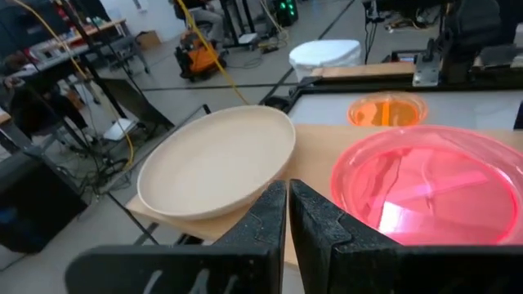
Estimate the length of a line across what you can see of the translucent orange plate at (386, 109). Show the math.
Physical span: about 15.7 cm
Opposite edges: (348, 109), (426, 108)
Span in pixels = sqrt((426 - 348)^2 + (109 - 108)^2) = 78 px
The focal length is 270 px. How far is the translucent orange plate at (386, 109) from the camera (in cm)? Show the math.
Distance from the camera = focal length * physical span / span in pixels = 270 * 15.7 / 78 = 54.3 cm
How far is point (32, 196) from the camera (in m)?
2.019
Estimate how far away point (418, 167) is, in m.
0.256
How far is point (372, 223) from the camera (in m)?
0.223
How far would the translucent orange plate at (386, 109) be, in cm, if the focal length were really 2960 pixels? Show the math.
Distance from the camera = focal length * physical span / span in pixels = 2960 * 15.7 / 78 = 595.8 cm
